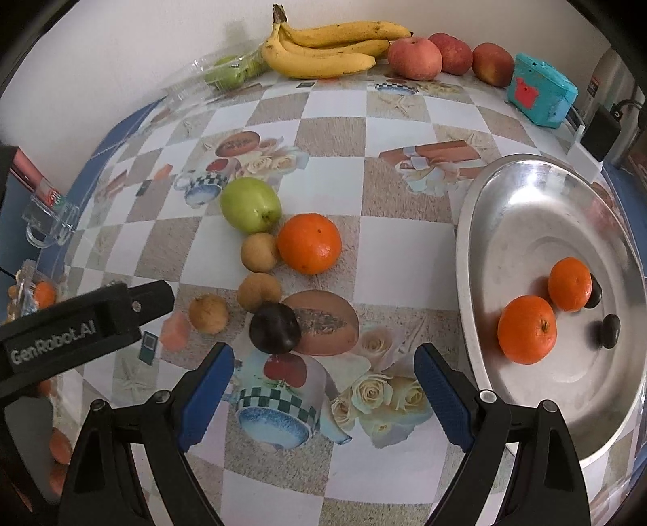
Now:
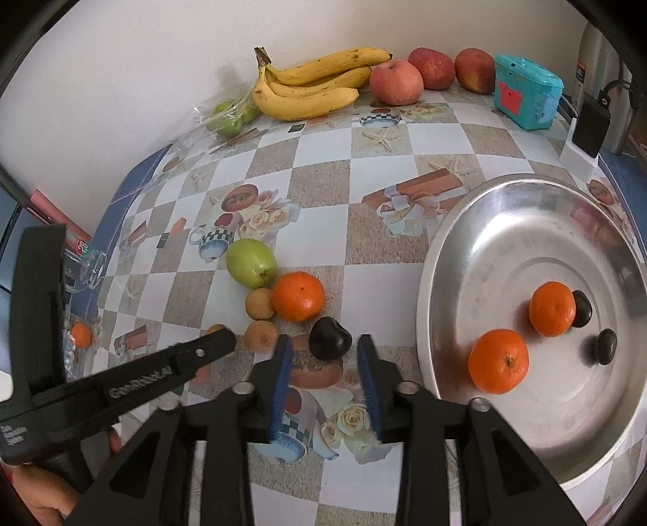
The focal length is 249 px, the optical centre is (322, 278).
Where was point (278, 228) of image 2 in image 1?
[283, 173]
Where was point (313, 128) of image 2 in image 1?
[325, 87]
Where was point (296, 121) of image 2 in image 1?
[305, 79]
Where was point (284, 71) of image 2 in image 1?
[299, 31]
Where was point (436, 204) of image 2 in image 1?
[456, 170]
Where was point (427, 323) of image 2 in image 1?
[467, 279]
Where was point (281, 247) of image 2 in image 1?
[285, 194]
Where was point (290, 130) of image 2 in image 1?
[299, 86]
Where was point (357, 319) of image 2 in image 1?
[375, 275]
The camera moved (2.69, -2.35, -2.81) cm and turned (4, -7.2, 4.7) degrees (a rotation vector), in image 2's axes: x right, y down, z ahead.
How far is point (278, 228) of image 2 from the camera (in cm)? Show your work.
In image 1: (283, 173)
Lens distortion: too large to triangulate
Estimated depth ≈ 22.9 cm
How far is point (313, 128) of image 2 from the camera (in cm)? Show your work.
In image 1: (325, 87)
Lens distortion: too large to triangulate
Estimated depth ≈ 28.1 cm
